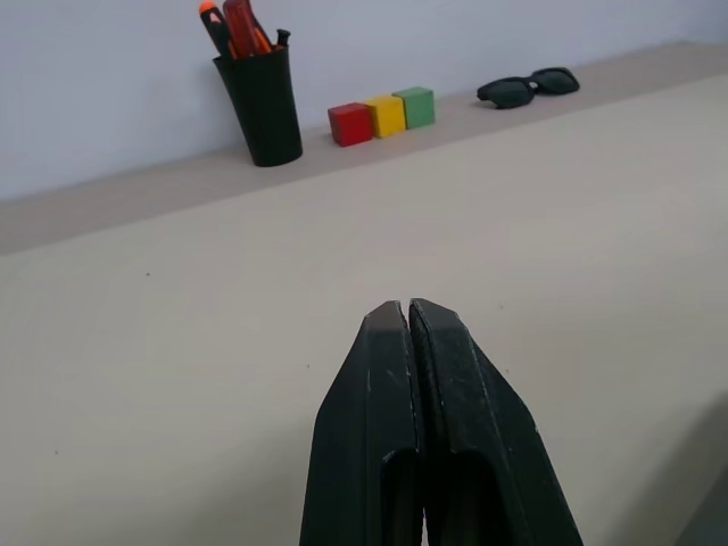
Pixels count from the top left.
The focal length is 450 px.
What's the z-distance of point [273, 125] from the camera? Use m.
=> About 0.481 meters
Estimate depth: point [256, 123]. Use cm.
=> About 47.7 centimeters
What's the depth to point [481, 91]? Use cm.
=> About 56.2 centimeters
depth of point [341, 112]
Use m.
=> About 0.510 meters
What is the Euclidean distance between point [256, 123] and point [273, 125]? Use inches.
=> About 0.7 inches
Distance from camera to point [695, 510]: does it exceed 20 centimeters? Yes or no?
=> No
